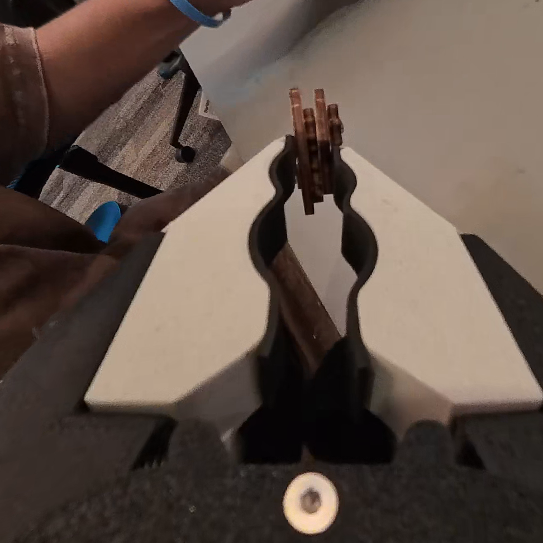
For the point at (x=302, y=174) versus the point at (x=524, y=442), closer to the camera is the point at (x=524, y=442).
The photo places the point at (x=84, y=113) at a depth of 38.5 cm.
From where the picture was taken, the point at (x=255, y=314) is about 8.0 cm away.
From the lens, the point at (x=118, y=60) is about 33.9 cm away.
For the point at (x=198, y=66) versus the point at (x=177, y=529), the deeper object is the point at (x=198, y=66).
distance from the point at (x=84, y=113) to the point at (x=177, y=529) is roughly 39.8 cm
